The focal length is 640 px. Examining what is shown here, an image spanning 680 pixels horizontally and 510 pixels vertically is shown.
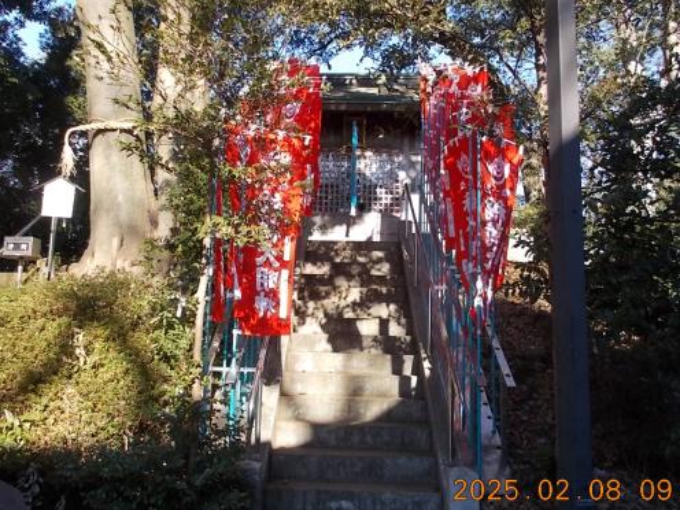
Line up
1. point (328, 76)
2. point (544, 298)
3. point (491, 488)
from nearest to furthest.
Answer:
point (491, 488), point (544, 298), point (328, 76)

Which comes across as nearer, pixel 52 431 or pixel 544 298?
pixel 52 431

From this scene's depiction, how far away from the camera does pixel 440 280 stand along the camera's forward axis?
6.39 meters

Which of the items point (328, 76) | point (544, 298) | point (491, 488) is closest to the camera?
point (491, 488)

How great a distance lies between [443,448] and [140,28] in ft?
15.1

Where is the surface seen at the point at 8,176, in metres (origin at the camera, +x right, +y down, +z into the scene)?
(-7.76, -1.85, 14.82)

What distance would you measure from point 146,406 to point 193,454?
1183 mm

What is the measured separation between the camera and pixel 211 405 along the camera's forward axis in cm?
504

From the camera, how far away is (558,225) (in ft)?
12.0

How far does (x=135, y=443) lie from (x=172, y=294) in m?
1.43

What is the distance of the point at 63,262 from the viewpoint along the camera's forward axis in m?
11.5

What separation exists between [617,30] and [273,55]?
6.41 meters

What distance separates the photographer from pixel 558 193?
12.0ft

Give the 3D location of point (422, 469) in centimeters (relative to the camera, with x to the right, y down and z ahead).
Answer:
(68, 176, 533)

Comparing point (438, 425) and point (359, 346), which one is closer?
point (438, 425)

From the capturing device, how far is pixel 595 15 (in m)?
7.32

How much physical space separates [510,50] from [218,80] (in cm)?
437

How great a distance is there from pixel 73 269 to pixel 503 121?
17.8 feet

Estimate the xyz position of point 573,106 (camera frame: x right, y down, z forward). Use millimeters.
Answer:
(1335, -851, 3661)

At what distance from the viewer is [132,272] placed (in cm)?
735

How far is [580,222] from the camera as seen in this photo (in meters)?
3.60

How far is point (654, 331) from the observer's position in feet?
16.7

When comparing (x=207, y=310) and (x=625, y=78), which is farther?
(x=625, y=78)
